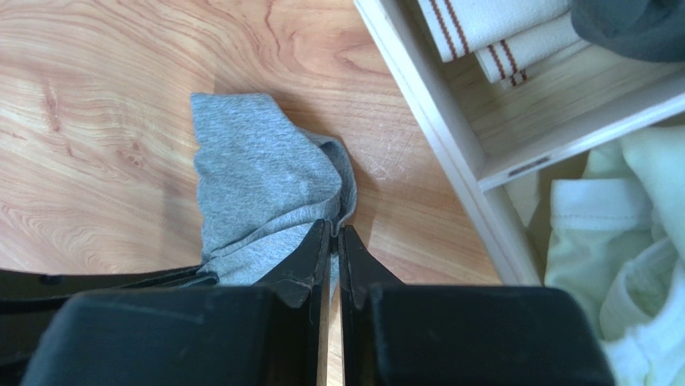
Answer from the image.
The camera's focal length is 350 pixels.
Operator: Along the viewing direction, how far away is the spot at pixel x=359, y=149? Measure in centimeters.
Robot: 16.0 centimeters
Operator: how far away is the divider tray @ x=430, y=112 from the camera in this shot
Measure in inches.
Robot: 3.7 inches
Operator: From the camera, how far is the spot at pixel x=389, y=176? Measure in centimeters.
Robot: 15.7 centimeters
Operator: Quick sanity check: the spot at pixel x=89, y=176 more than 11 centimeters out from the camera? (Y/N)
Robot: Y
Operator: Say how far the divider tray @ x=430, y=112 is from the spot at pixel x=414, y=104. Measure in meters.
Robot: 0.005 meters
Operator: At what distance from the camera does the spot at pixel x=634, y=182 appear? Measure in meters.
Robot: 0.096 meters
